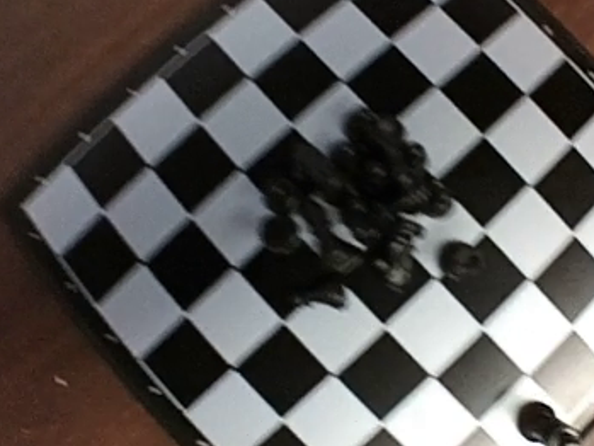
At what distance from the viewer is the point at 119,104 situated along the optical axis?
0.894 feet

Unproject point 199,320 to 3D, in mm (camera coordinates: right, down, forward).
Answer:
(-45, 44, 258)

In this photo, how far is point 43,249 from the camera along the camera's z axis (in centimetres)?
26.8

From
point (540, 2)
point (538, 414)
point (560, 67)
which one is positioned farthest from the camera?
point (540, 2)

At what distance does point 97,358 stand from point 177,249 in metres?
0.075

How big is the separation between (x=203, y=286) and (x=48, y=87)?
145mm

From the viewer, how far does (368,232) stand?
0.810 ft

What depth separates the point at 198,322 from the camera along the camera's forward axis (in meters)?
0.258

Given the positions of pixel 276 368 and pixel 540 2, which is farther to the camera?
pixel 540 2

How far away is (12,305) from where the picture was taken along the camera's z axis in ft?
0.930

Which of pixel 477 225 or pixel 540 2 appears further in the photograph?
pixel 540 2

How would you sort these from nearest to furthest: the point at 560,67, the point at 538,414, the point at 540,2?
the point at 538,414, the point at 560,67, the point at 540,2

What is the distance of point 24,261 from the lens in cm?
28.5

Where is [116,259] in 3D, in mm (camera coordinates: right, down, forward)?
(-86, 18, 265)

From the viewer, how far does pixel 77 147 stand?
0.272 metres

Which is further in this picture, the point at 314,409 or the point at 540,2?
the point at 540,2

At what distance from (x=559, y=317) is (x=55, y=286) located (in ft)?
0.792

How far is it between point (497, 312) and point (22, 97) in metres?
0.274

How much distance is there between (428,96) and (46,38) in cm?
21.5

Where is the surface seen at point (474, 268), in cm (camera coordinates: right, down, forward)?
(8.0, 2.1, 25.0)

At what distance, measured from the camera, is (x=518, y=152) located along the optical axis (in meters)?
0.254

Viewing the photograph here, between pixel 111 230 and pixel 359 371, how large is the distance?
13.3 cm

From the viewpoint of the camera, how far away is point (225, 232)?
0.857ft
